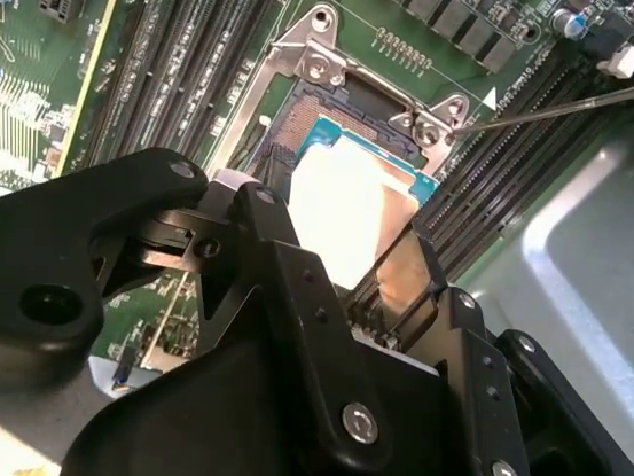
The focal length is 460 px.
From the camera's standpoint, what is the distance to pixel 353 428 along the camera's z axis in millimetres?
63

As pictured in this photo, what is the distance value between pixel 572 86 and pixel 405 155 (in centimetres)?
6.2

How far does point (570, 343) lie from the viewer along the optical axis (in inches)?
6.25

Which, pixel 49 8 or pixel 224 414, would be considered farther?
pixel 49 8

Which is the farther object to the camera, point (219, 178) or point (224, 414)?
point (219, 178)

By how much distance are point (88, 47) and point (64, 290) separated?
0.356ft

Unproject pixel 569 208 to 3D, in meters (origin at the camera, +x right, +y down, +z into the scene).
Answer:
(0.104, -0.012, 0.183)

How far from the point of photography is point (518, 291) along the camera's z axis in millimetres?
186

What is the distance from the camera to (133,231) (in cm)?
9.2

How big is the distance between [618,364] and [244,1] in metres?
0.163

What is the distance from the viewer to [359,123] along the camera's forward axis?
0.518ft

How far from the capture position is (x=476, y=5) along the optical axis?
0.138 metres

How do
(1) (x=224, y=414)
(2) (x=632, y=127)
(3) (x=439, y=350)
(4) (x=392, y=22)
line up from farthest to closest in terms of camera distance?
(2) (x=632, y=127) → (4) (x=392, y=22) → (3) (x=439, y=350) → (1) (x=224, y=414)

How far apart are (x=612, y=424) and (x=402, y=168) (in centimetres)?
10.1

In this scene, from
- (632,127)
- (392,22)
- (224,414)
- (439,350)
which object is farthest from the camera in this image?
(632,127)

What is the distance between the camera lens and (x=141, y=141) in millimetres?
158

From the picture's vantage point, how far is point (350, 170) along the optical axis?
136 mm

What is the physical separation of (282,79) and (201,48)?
2.7 cm

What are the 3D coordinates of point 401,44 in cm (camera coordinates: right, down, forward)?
(2.8, -6.3, 14.5)

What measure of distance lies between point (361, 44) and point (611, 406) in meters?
0.139

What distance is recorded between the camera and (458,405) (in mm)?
82

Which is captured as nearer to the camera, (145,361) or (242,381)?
(242,381)

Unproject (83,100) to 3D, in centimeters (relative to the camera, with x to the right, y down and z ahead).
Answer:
(-6.1, -3.6, 11.8)
